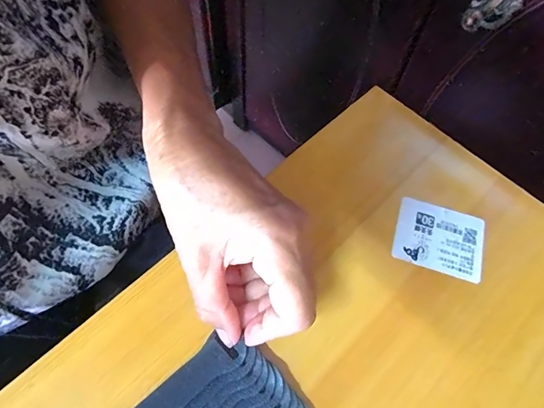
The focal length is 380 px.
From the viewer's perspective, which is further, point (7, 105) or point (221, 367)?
point (221, 367)

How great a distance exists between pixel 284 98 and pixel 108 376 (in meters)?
0.444

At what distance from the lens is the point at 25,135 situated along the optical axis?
191mm

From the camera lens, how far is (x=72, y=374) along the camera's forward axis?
219 millimetres

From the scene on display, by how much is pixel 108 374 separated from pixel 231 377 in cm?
7.2

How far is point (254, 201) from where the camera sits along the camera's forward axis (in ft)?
0.614

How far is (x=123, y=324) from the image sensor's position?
23.4cm

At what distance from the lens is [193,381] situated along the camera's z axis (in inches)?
8.41

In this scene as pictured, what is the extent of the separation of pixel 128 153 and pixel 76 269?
100mm

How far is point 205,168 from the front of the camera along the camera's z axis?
0.191 metres

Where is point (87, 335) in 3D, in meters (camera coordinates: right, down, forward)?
(-0.112, 0.080, 0.230)

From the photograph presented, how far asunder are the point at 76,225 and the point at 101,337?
84 mm

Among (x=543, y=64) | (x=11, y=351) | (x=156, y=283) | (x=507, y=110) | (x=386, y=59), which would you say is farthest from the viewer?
(x=386, y=59)

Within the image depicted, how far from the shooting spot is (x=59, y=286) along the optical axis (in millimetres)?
252

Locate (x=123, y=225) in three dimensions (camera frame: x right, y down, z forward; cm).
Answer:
(-11.3, 1.6, 28.8)

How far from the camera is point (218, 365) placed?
0.713 ft

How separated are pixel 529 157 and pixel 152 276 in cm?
40.4

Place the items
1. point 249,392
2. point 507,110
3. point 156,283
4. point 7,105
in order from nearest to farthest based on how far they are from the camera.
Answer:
point 7,105 → point 249,392 → point 156,283 → point 507,110

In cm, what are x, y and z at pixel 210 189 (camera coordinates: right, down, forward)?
(-3.0, -0.7, 18.7)

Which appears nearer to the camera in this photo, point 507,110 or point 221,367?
point 221,367

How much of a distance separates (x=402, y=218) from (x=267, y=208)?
0.134 meters

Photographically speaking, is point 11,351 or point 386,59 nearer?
point 11,351

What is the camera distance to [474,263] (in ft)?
0.867
